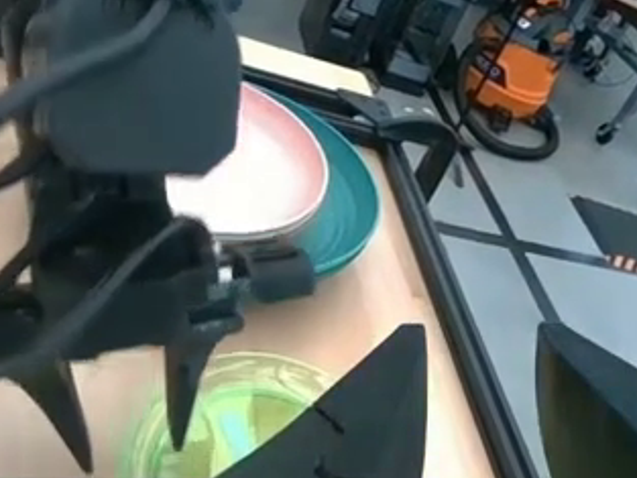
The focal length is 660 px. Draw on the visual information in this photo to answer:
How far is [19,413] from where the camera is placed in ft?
1.18

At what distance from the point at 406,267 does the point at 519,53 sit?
267.9 centimetres

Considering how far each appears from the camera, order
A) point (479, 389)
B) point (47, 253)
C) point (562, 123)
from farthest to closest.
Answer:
1. point (562, 123)
2. point (479, 389)
3. point (47, 253)

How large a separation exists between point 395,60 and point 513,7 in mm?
651

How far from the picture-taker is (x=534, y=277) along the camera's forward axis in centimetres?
225.0

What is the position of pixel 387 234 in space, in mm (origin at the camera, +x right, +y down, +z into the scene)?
(64, -4, 596)

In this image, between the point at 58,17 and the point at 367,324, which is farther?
the point at 367,324

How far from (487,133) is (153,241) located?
2.92 metres

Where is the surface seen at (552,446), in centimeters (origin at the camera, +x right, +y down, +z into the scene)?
(3.4, 3.0, 9.1)

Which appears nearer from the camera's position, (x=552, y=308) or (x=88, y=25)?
(x=88, y=25)

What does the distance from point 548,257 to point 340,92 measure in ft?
6.17

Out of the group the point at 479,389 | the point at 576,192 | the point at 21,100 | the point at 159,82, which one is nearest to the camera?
the point at 21,100

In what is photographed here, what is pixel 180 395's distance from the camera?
32.8cm

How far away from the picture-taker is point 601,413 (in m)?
0.07

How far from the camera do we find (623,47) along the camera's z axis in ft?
12.80

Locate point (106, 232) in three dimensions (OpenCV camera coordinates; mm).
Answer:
(-81, -2, 269)

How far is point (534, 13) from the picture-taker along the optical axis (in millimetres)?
2995

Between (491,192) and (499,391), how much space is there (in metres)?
2.28

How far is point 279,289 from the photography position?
0.32 metres

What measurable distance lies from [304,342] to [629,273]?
2.43m

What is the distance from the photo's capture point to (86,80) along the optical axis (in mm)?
205

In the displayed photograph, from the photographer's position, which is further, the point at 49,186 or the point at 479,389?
the point at 479,389

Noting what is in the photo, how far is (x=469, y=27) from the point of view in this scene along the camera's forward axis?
3140mm
